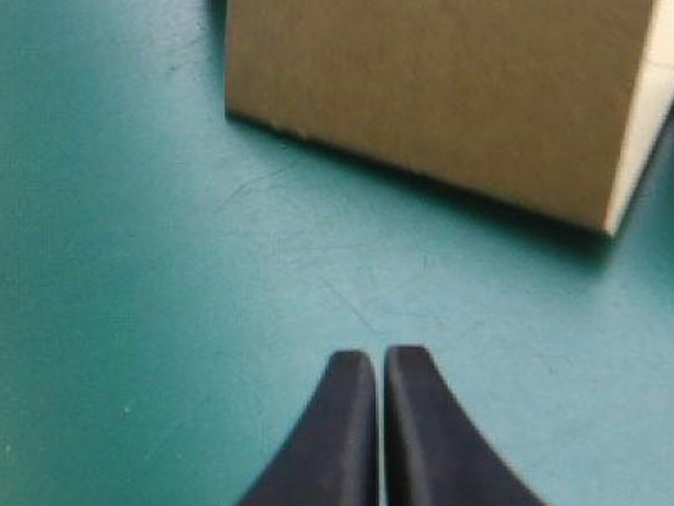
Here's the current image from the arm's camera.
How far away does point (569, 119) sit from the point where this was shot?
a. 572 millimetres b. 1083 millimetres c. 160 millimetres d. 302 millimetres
d
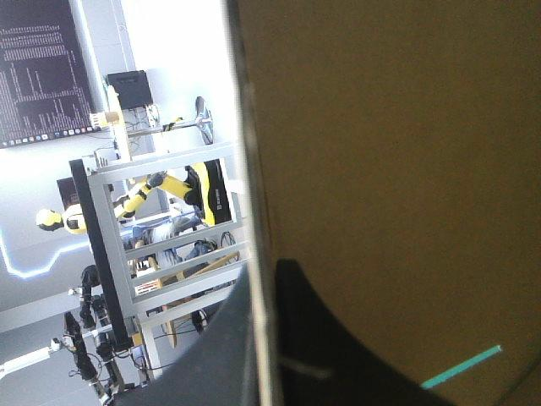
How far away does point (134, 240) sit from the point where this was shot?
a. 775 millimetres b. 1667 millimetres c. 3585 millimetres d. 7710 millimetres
c
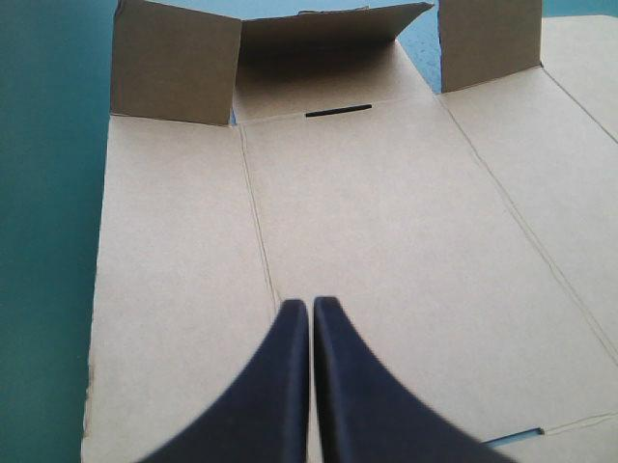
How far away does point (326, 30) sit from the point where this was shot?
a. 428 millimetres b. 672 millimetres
a
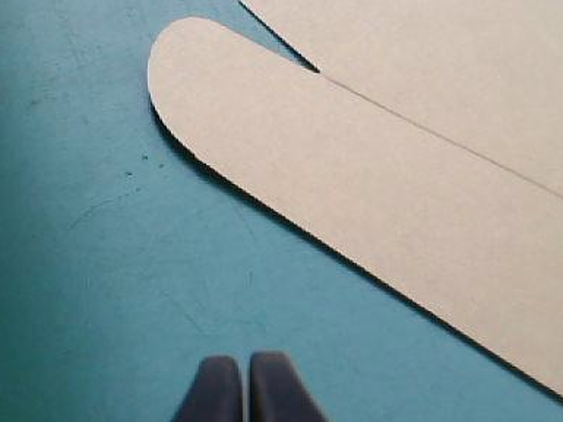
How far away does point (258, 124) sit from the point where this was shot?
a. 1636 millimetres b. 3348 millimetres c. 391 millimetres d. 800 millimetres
c
